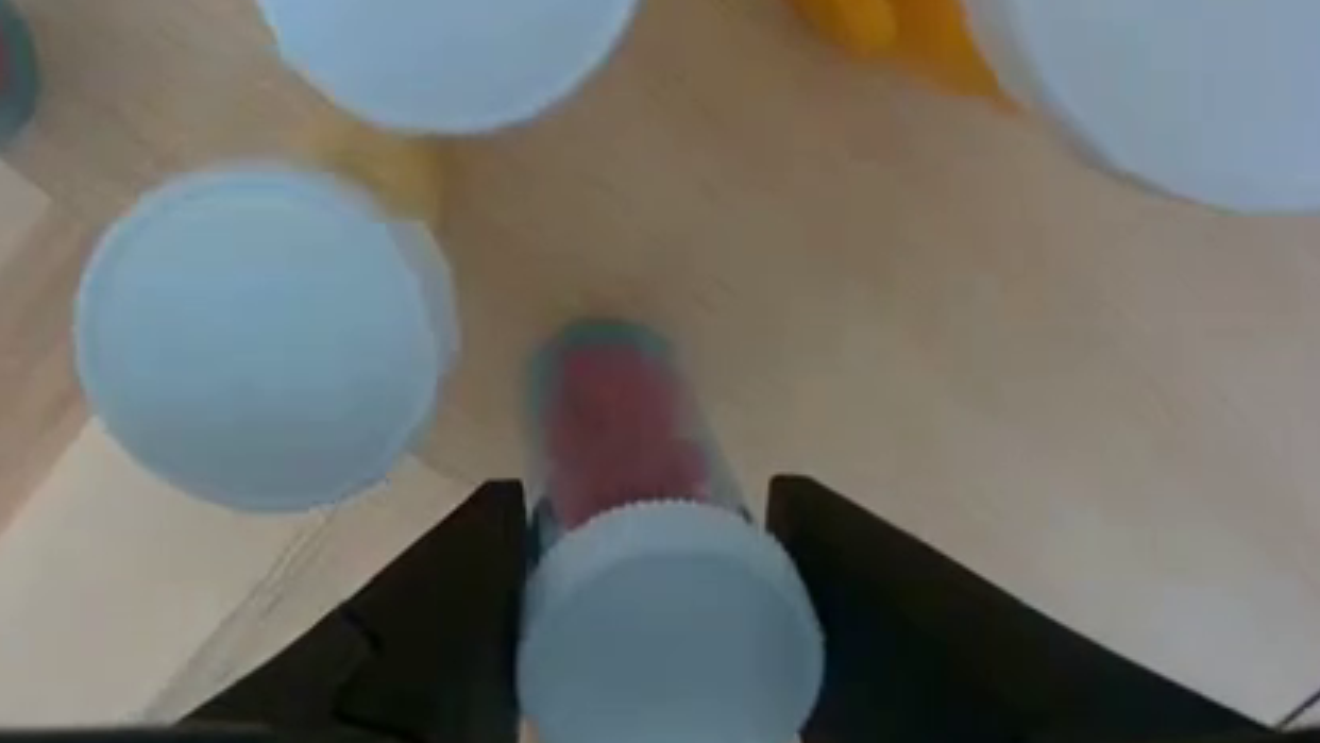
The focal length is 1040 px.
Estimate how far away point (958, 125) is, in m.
0.133
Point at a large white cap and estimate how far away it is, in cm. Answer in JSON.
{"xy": [266, 301], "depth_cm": 7.3}
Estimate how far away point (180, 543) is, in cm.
19.9
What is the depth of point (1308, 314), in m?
0.145
